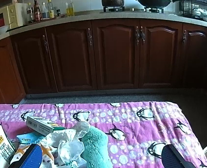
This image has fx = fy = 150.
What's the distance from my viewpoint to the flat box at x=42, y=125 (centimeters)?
Approximately 34.0 cm.
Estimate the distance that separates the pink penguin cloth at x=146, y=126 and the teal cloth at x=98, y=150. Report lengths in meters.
About 0.159 m.
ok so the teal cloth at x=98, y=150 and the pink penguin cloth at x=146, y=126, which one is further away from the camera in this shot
The pink penguin cloth, by depth.
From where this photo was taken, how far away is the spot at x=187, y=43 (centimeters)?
Its depth is about 120.9 cm.
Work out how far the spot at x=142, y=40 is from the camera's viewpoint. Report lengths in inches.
About 48.3 in.
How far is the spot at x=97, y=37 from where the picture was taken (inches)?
48.2 in or so.
